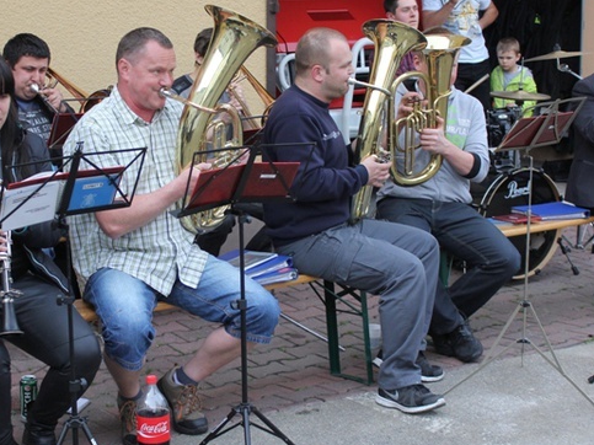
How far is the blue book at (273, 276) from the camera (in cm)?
477.3
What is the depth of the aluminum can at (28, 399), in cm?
435.5
